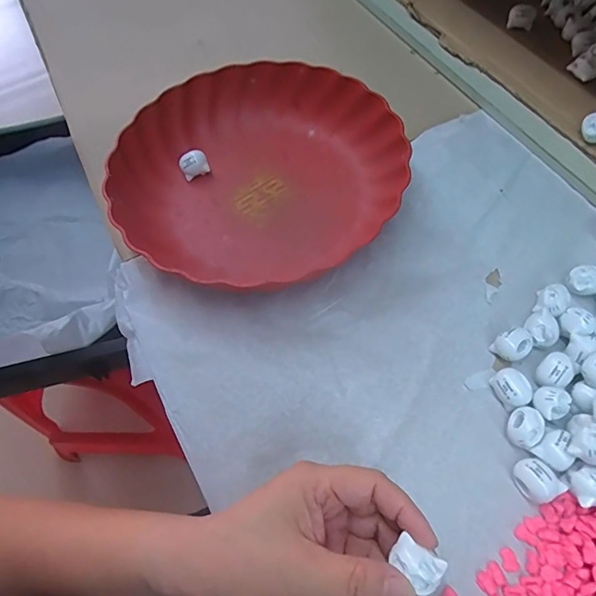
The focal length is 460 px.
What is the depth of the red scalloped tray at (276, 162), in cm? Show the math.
Edge pixels: (104, 179), (411, 179)
Physical span ~ 27.0 cm
Span in the image = 411 - 104 = 307 px
Depth = focal length * physical span / span in the image = 460 * 27.0 / 307 = 40.5 cm
